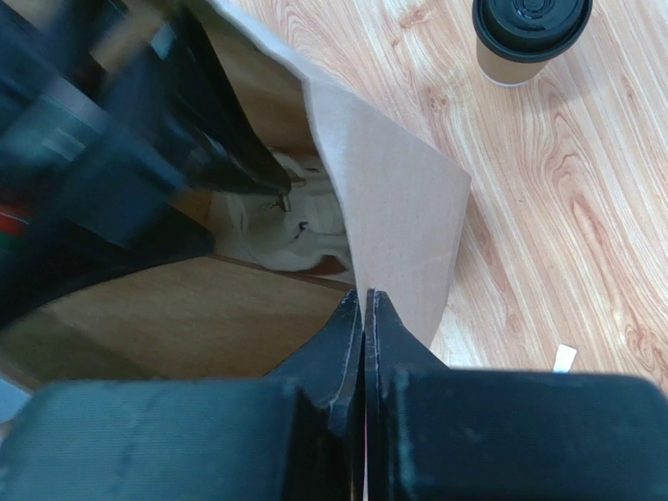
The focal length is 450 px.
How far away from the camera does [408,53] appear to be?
17.58 inches

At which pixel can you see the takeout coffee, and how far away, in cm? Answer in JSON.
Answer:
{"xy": [531, 31], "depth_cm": 32.5}

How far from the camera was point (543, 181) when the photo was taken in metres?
0.416

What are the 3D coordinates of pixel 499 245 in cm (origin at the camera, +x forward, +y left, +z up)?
(42.3, -16.0, 0.4)

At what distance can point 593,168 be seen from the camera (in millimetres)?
408

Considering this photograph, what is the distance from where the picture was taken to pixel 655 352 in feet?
1.283

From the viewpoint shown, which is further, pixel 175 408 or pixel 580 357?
pixel 580 357

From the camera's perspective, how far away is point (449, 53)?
438mm

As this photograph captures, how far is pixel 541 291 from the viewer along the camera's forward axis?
41.3 cm

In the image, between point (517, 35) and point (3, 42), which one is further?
point (517, 35)

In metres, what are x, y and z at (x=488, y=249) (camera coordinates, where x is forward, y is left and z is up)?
(0.425, -0.150, 0.001)

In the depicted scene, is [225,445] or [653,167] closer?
[225,445]

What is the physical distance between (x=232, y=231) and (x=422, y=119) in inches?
8.52

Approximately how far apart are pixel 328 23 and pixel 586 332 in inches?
15.76

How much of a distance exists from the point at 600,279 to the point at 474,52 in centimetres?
25.2

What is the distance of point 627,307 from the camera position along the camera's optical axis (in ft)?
1.303

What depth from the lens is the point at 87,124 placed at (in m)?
0.095

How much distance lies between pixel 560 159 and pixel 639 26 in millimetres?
147
